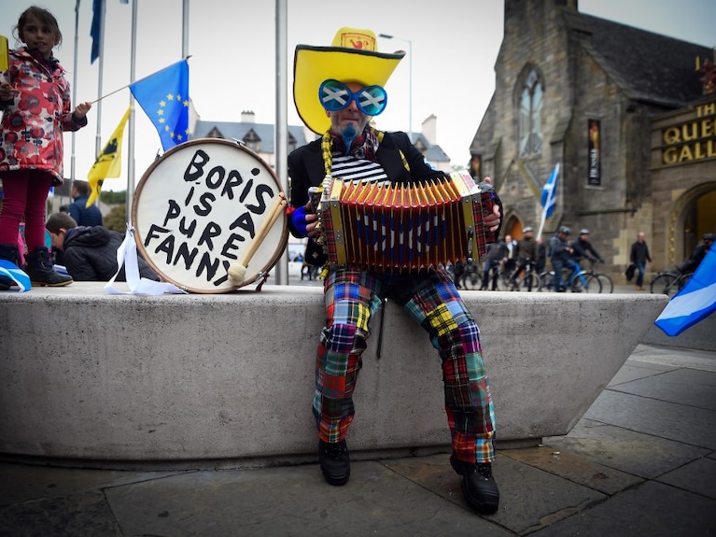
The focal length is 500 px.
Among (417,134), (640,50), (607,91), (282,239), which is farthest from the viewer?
(417,134)

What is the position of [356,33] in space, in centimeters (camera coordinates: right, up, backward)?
(-1, 135, -285)

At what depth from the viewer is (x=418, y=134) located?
5517 centimetres

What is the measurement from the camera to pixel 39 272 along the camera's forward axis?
115 inches

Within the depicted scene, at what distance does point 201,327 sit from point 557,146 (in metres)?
25.0

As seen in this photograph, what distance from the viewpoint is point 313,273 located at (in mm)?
22848

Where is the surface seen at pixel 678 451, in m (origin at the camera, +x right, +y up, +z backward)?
(1.73, -0.99, -2.76)

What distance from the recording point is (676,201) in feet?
69.0

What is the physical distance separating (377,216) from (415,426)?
1107 millimetres

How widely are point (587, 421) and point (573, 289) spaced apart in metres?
11.4

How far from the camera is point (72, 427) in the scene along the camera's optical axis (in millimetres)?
2244

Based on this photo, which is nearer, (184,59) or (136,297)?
(136,297)

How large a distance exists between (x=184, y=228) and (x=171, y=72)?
170 inches

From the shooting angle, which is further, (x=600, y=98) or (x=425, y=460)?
(x=600, y=98)

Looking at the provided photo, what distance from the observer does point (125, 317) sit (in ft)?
7.19

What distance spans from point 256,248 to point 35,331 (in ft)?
3.52

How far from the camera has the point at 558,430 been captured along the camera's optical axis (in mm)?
2773

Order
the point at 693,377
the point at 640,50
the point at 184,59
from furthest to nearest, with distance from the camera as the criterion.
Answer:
the point at 640,50 > the point at 184,59 > the point at 693,377

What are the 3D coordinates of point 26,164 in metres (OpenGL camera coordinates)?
(-1.92, 0.60, -2.82)

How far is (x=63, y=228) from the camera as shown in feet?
16.4

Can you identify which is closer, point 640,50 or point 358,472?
point 358,472

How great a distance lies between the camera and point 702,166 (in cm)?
1986

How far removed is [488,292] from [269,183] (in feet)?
4.52
